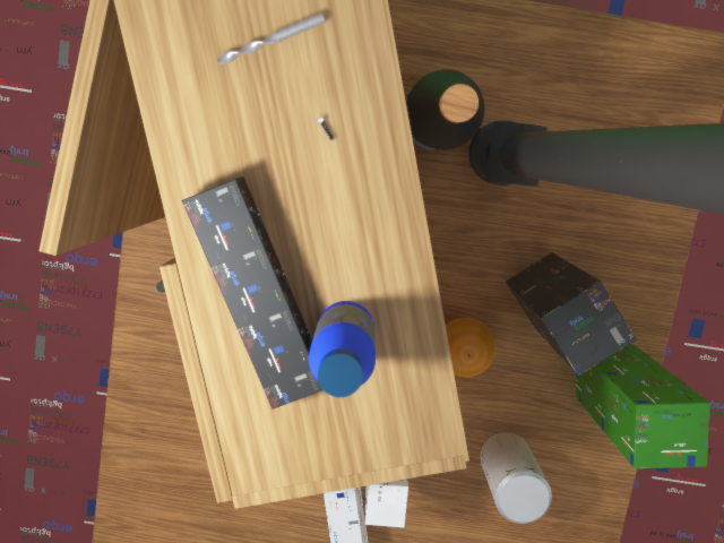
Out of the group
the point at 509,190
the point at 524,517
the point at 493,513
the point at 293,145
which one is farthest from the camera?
the point at 493,513

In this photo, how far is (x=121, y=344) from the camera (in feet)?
3.06

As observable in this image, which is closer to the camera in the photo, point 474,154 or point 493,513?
point 474,154

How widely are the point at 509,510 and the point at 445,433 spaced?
0.28m

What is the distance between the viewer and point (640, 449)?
72.5cm

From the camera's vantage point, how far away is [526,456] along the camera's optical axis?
87.4cm

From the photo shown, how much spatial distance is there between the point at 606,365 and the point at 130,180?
57.1 cm

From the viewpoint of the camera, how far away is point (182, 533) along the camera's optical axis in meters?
0.98

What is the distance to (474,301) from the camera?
3.007 feet

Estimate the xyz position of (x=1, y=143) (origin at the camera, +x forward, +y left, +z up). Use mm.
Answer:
(1684, 845, 301)

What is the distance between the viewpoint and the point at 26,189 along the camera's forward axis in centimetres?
170.2

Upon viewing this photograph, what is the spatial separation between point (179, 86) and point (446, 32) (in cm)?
41.1

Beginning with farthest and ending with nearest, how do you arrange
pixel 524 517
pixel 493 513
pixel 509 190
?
pixel 493 513
pixel 509 190
pixel 524 517

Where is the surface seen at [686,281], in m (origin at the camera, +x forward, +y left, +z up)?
(1.724, -0.778, -0.023)

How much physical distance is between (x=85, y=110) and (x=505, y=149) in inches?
15.93

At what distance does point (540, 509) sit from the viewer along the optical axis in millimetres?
834

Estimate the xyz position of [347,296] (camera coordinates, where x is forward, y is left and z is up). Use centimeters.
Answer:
(58.9, 1.2, -2.1)

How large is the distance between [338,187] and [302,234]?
0.158 ft

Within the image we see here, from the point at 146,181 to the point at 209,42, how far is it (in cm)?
26.5

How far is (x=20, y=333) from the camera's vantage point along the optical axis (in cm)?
176.4

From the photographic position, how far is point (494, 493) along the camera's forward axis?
32.99 inches

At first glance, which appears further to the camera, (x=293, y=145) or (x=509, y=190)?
(x=509, y=190)
